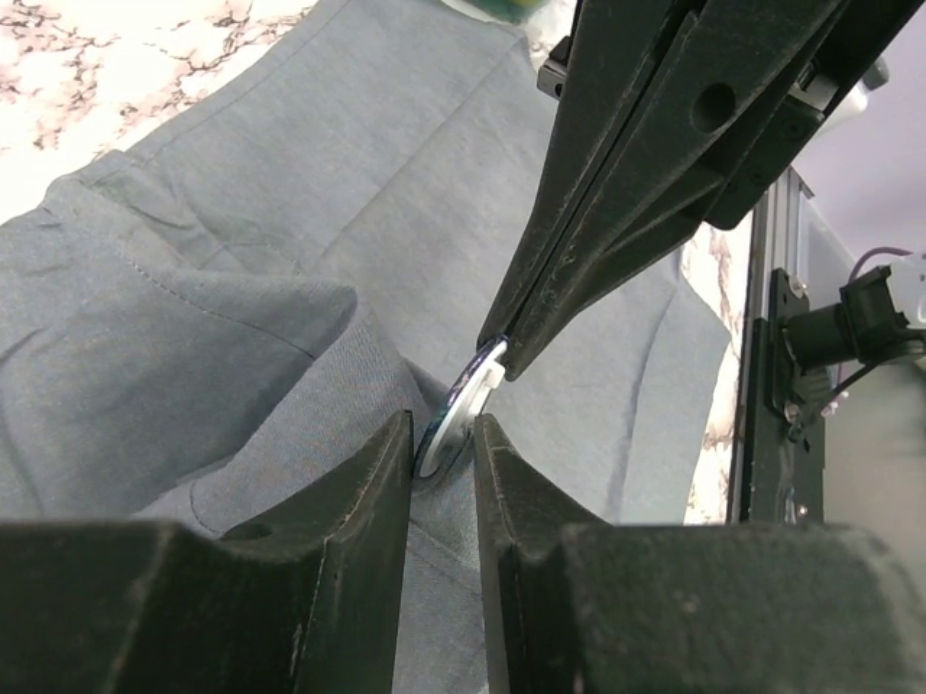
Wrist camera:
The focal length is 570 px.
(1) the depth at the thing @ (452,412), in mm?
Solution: approx. 135 millimetres
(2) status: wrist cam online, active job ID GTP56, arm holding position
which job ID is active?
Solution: GTP56
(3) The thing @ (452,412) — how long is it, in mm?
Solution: approx. 41 millimetres
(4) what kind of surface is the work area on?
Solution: a marble-patterned surface
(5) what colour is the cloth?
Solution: The cloth is bluish grey.
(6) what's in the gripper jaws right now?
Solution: a small, thin white and dark item
